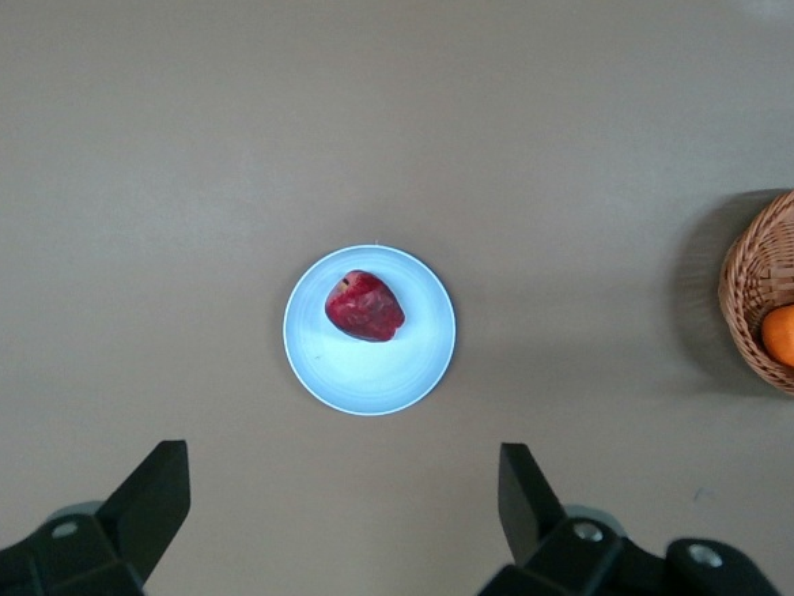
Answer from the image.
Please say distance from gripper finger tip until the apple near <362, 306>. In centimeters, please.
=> 40.4
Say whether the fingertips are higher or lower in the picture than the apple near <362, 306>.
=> lower
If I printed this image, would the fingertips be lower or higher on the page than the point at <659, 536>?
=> higher
